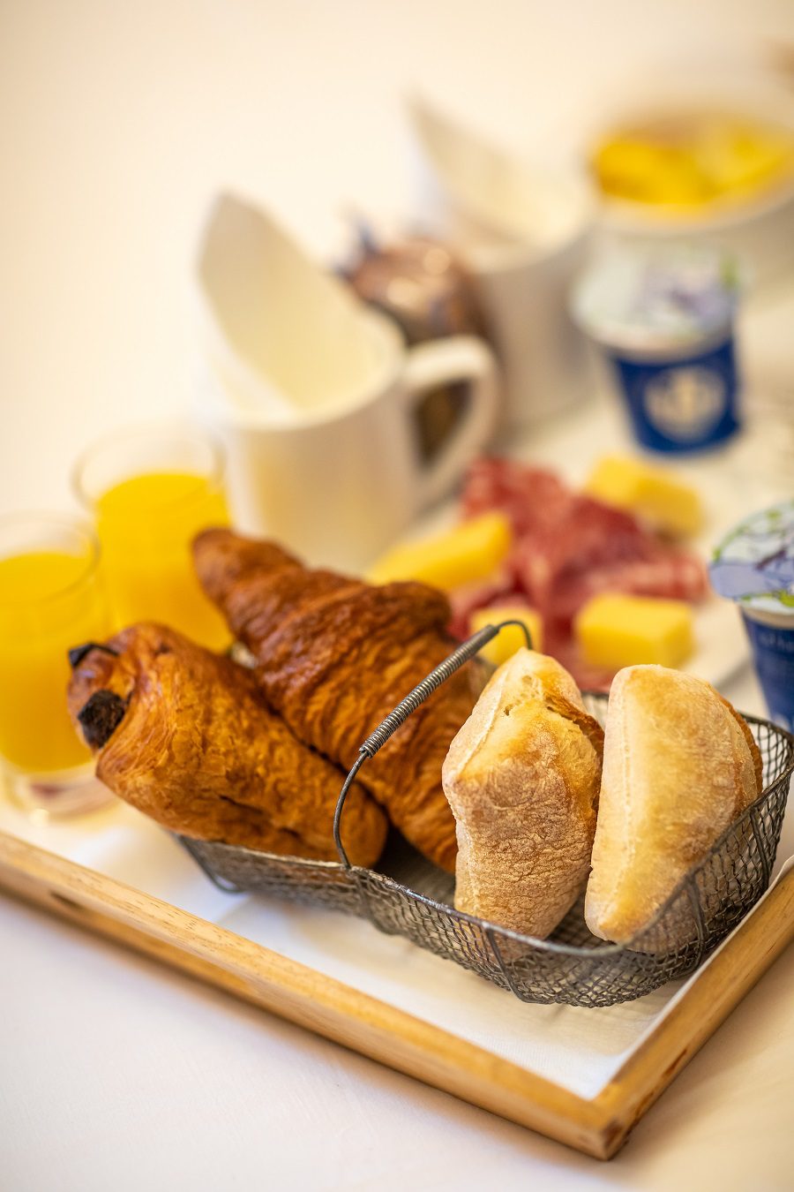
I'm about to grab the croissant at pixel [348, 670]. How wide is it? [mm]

The real width of the croissant at pixel [348, 670] is roughly 65 mm.

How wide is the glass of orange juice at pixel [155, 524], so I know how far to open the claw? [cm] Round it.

The glass of orange juice at pixel [155, 524] is roughly 5 cm across.

